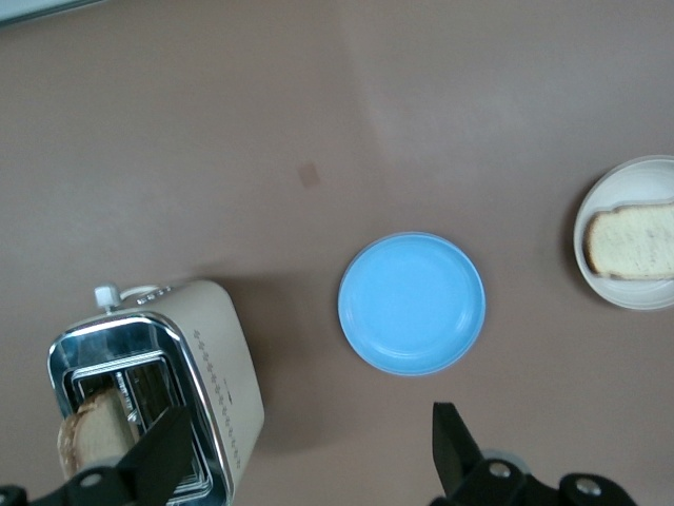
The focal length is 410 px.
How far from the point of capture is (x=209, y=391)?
0.431m

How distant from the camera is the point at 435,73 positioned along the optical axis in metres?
0.533

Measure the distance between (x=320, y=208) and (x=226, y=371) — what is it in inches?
9.57

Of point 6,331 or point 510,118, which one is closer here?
point 510,118

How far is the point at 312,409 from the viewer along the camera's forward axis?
606mm

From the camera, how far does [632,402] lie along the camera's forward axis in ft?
1.934

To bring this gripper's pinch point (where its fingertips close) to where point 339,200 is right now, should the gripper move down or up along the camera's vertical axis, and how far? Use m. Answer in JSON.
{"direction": "up", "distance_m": 0.140}

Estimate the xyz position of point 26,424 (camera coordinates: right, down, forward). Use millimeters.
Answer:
(-482, 256, 622)

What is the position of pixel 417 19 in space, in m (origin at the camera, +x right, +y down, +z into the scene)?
(0.100, -0.308, 0.525)

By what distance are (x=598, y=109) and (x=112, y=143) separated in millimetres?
657

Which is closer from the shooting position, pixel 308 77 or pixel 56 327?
pixel 308 77

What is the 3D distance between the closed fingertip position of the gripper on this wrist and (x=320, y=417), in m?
0.478

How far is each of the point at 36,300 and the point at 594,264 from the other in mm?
791

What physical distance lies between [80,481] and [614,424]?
27.81 inches

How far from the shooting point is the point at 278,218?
56.7 cm

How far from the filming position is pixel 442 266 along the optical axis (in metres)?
0.557

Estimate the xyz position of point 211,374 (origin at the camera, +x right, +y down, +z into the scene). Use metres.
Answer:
(-0.141, 0.128, 0.444)

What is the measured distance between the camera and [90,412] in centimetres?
39.8

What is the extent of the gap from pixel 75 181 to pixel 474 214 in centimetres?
55.7

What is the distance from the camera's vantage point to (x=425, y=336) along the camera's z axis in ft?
1.883

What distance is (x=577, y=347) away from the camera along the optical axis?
580 mm

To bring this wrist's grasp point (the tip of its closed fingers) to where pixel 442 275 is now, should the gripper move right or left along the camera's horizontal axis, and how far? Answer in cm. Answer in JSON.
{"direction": "right", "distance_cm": 15.1}

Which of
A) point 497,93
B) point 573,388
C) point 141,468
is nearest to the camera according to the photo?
point 141,468

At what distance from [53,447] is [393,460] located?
52.5cm

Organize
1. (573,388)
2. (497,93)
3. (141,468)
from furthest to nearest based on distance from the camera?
(573,388)
(497,93)
(141,468)

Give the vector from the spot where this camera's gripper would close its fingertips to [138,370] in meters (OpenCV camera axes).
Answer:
(-0.203, 0.057, 0.264)

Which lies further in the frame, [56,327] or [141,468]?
[56,327]
